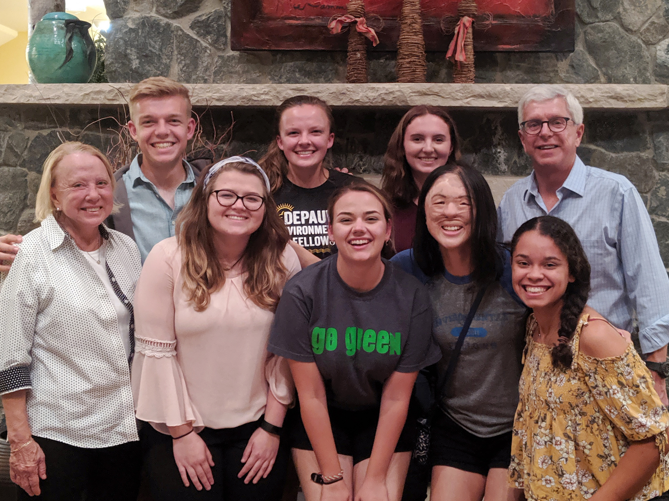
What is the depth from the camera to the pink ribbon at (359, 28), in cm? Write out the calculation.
Edges: (327, 25), (379, 40)
Actual size across the line of sight ≈ 23.3 cm
Size in the image = √((379 − 327)² + (40 − 25)²) = 54 px
Focal length ≈ 630 px
Depth = focal length × actual size ÷ size in the image = 630 × 23.3 ÷ 54 = 271.8 cm
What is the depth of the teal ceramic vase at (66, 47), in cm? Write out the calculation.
Edges: (61, 11), (61, 83)
Actual size across the line of sight ≈ 31.0 cm
Size in the image = 83 − 11 = 72 px
Depth = focal length × actual size ÷ size in the image = 630 × 31.0 ÷ 72 = 271.2 cm
